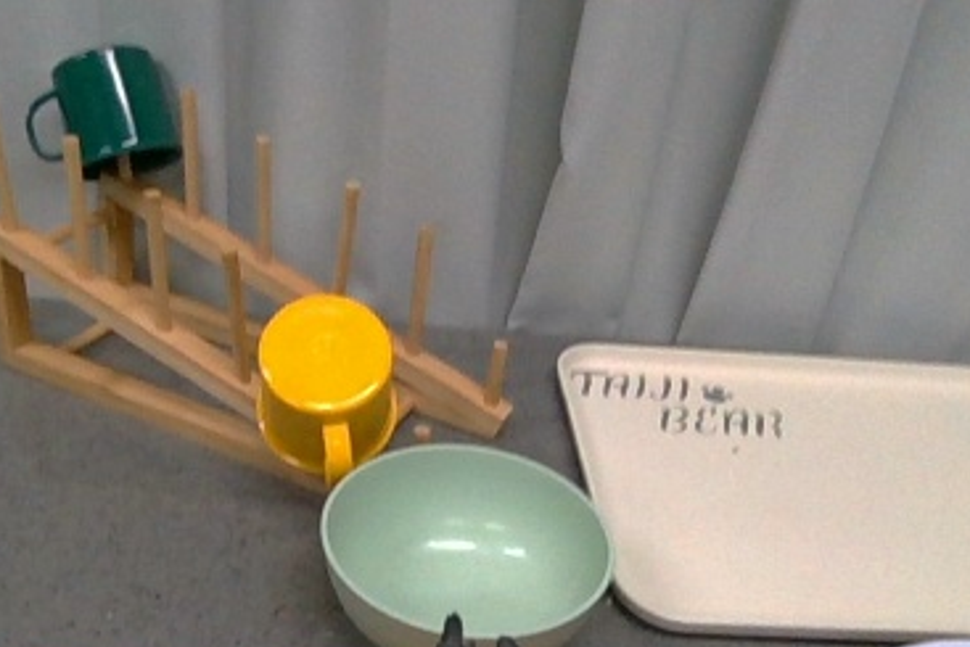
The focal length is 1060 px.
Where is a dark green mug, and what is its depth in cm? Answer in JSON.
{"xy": [112, 93], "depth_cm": 65.7}
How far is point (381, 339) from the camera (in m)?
0.529
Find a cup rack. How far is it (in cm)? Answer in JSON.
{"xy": [159, 318], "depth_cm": 62.6}
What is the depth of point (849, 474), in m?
0.657
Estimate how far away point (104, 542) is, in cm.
56.3
